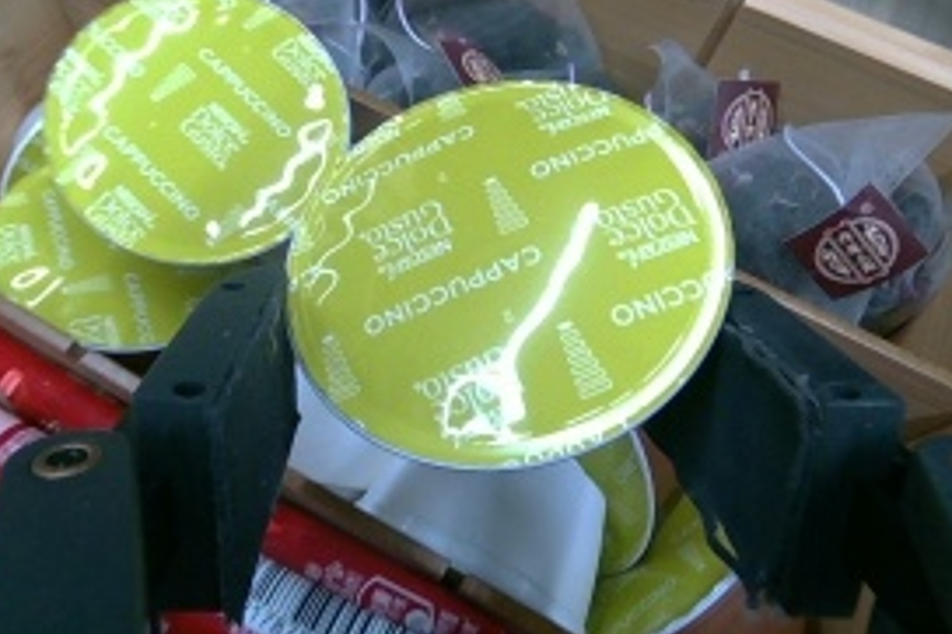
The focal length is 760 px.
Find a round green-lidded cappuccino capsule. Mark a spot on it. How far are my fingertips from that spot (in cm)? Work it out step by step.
Where the fingertips would meet: pixel (481, 338), depth: about 11.4 cm
Round green-lidded cappuccino capsule: pixel (197, 103), depth: about 13.6 cm
Ahead = object depth - fingertip depth = 13.6 - 11.4 = 2.2 cm
Right of the fingertips: about -4.9 cm
Down from the fingertips: about -4.1 cm
Straight-line distance = sqrt(ahead^2 + right^2 + down^2) = sqrt(2.2^2 + (-4.9)^2 + (-4.1)^2) = 6.8 cm
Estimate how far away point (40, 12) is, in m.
0.17
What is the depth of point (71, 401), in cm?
13.1
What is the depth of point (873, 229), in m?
0.15
